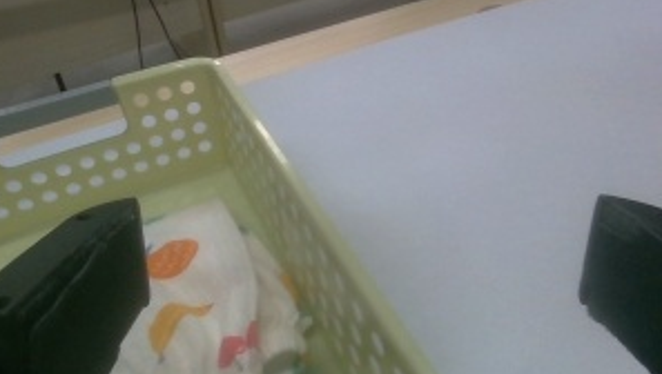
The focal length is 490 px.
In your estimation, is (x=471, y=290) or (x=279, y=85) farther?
(x=279, y=85)

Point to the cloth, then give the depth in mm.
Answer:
(210, 343), 218 mm

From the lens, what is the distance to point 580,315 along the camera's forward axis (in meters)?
0.254

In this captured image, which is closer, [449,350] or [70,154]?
[449,350]

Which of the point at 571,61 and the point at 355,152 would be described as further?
the point at 571,61

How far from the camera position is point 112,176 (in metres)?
0.316

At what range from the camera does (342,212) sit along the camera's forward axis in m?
0.316

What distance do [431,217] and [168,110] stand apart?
0.183 meters

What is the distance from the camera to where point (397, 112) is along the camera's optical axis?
1.298 feet

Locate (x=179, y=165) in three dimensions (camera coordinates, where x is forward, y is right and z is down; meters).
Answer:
(0.334, -0.106, -0.015)

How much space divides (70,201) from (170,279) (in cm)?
11.2

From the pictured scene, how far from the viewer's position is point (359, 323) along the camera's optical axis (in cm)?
18.4

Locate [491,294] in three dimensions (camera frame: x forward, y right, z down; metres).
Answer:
(0.265, 0.087, 0.059)

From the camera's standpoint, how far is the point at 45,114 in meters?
0.279

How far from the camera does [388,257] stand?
286 millimetres

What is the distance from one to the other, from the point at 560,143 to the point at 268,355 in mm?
265

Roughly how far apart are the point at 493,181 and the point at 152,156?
23.1 centimetres

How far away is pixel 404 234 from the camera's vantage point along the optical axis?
29.9cm
